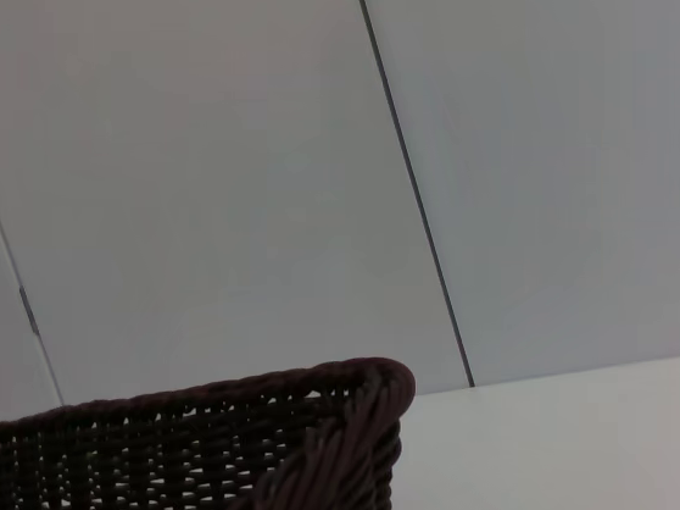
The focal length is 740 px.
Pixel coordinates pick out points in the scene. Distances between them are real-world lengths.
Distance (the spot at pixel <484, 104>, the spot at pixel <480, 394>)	23.6 centimetres
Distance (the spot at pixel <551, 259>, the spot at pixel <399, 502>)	21.7 centimetres
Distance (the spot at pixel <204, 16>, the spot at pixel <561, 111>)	27.6 centimetres
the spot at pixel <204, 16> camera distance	57.0 centimetres
